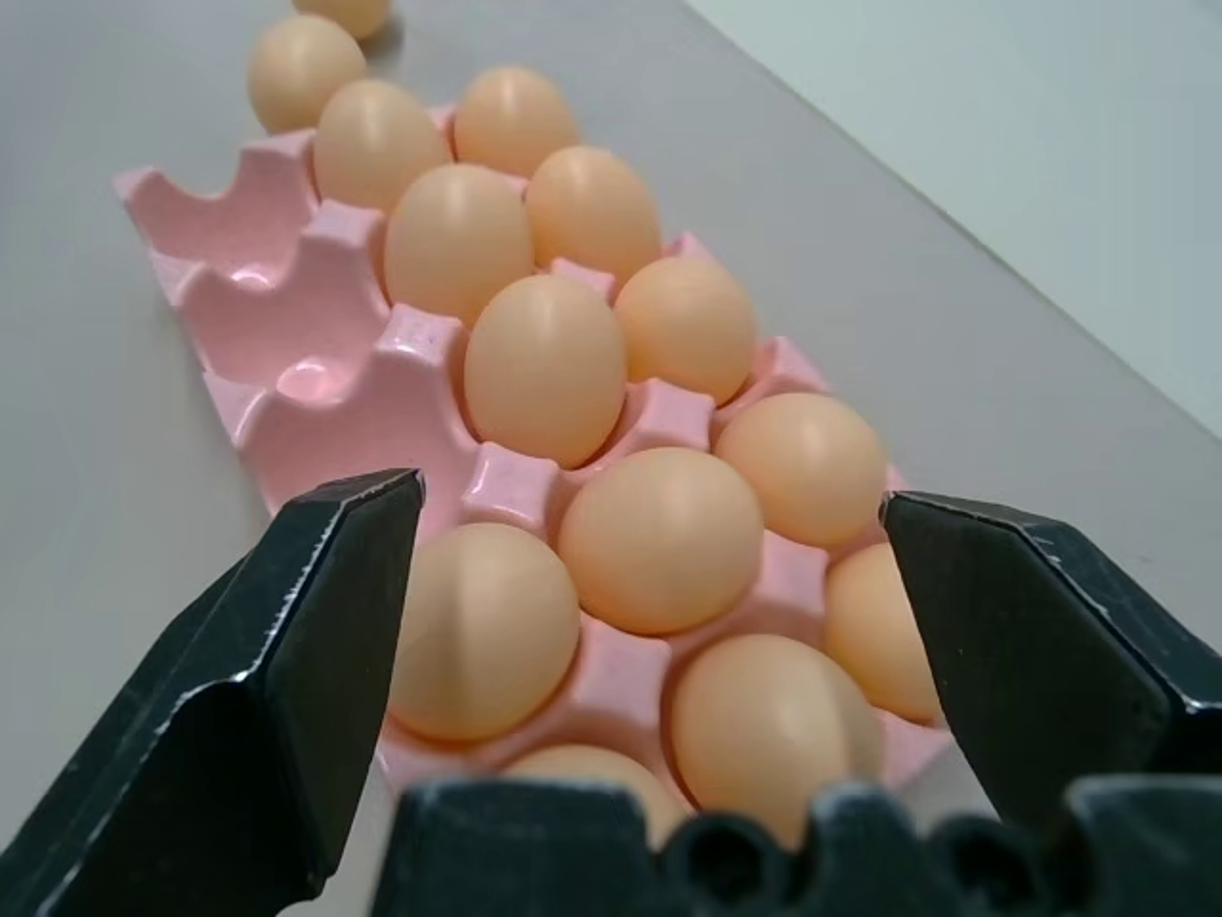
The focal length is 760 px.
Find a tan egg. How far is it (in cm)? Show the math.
Pixel: (485, 650)
Opposite edges: (471, 739), (507, 526)
Apparent size = sqrt((507 - 471)^2 + (739 - 526)^2) = 216 px
Actual size: about 3.8 cm
Distance from the camera = focal length * actual size / apparent size = 760 * 3.8 / 216 = 13.4 cm
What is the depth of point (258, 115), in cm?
23.9
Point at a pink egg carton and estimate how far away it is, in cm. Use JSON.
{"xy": [294, 362], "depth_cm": 19.9}
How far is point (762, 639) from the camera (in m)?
0.15
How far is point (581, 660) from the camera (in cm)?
14.2
